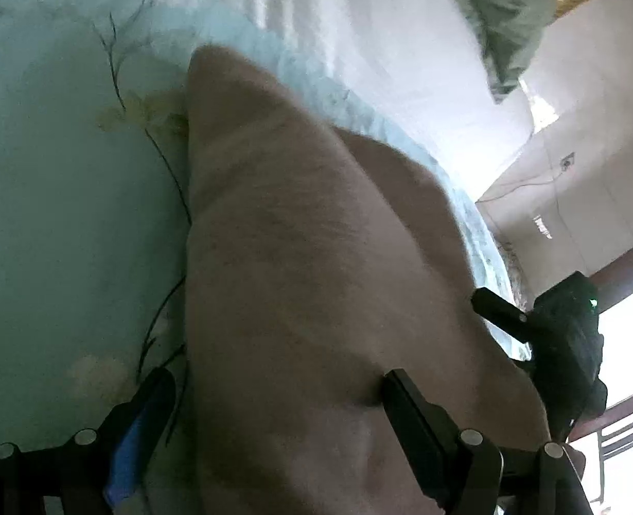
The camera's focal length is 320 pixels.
[request] Find the distance between the spot at (273, 23) and the camera.
[reply] The spot at (273, 23) lies at roughly 0.295 meters from the camera.
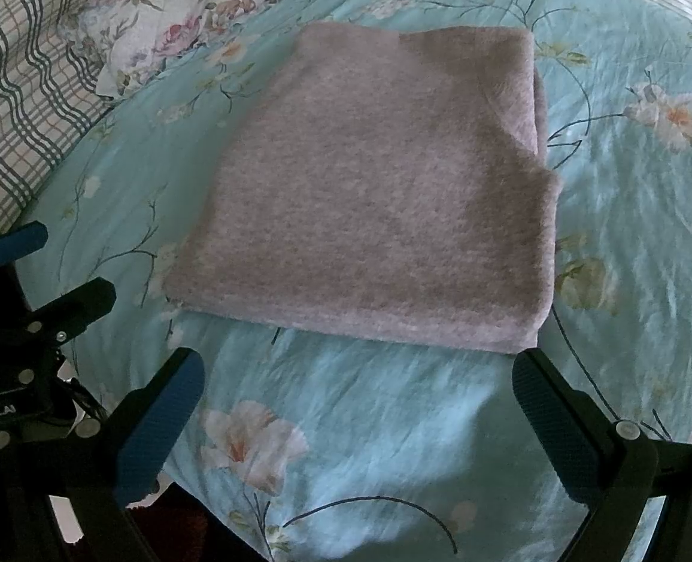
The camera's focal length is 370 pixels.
[request] Find the distance between the spot at (436, 456) and the camera.
[reply] The spot at (436, 456) lies at roughly 0.157 meters from the camera.
